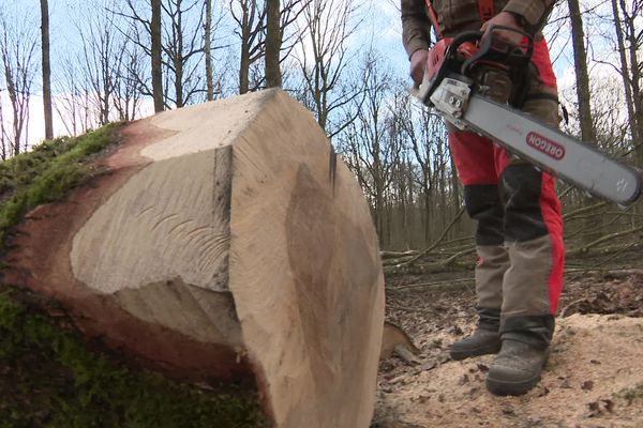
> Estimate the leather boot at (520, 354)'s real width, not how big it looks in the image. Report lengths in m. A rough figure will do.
Around 0.13 m.
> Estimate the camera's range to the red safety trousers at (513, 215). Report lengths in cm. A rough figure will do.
Around 256 cm.
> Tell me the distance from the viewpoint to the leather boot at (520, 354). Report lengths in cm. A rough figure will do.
Around 251 cm.
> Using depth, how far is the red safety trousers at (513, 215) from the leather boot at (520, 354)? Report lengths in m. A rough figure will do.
Around 0.40 m.
